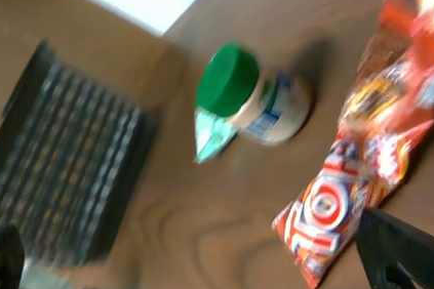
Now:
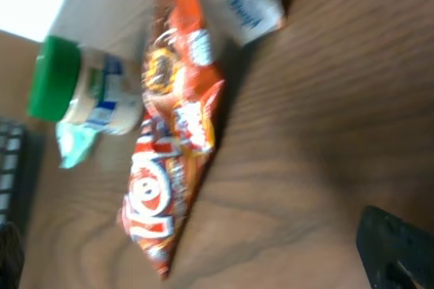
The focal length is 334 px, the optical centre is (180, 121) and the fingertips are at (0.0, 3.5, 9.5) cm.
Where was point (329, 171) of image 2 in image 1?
out of view
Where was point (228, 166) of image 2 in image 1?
[415, 203]
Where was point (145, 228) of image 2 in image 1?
[310, 240]
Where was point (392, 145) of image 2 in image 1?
out of view
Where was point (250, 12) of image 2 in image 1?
out of view
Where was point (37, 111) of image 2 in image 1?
[210, 107]
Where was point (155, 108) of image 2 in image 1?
[349, 132]
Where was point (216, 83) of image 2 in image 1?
[426, 122]
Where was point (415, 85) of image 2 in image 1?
out of view
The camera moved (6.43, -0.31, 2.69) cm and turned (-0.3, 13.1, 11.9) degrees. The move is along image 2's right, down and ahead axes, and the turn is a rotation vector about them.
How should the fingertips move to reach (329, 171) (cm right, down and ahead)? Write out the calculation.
Same point in image 1: out of view, so can't triangulate
Estimated depth ≈ 12.2 cm
Right of the camera = (x - centre x) · depth / focal length = (329 - 180) · 12.2 / 334 = 5.4 cm
Down from the camera = (y - centre y) · depth / focal length = (171 - 121) · 12.2 / 334 = 1.8 cm
From the fingertips = (right, down, depth) - fingertips = (5.4, 1.8, 12.2) - (0.0, 3.5, 9.5) = (5.4, -1.7, 2.7) cm
Between the fingers? no
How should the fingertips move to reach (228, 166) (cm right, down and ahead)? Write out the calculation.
Same point in image 1: (415, 203)
Lens distortion: small
With the camera's turn undone = (415, 203) rotated by (0.3, -13.1, -11.9) degrees = (325, 155)
Disparity in x = 325 - 228 = 97 px
Pixels from centre = 325 - 180 = 145 px
Depth = (focal length · move right - pixels from centre · move ahead) / disparity = (334 · 6.43 - 145 · 2.69) / 97 = (2147.62 - 390.05) / 97 = 1757.57 / 97 = 18.1 cm
Right of the camera = (x - centre x) · depth / focal length = (228 - 180) · 18.1 / 334 = 2.6 cm
Down from the camera = (y - centre y) · depth / focal length = (166 - 121) · 18.1 / 334 = 2.4 cm
From the fingertips = (right, down, depth) - fingertips = (2.6, 2.4, 18.1) - (0.0, 3.5, 9.5) = (2.6, -1.1, 8.6) cm
Between the fingers? no
